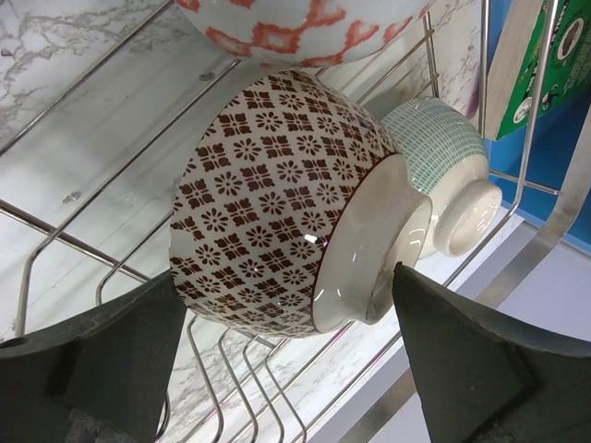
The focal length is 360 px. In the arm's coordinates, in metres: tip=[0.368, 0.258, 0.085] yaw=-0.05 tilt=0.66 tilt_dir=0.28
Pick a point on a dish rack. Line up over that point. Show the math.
Dish rack: pixel (54, 234)
Where the gripper would land: (289, 272)
Offset right in the image ≈ -0.074 m
Offset up in the image ≈ 0.008 m
Image right, in the arm's axes = (cos(yaw), sin(yaw)) = (cos(-0.05), sin(-0.05)) = (0.999, -0.050)
Image up, in the arm's axes = (-sin(yaw), cos(yaw)) = (0.050, 0.999)
Move = offset right × image right + offset up × image up = -0.074 × (0.999, -0.050) + 0.008 × (0.050, 0.999) = (-0.074, 0.012) m
New position = tip + move = (0.368, 0.258) + (-0.074, 0.012) = (0.294, 0.270) m
Distance to move = √((-0.074)² + 0.012²) = 0.075 m
Lined up before the move (within 0.02 m)? 0.075 ≥ 0.02, so no
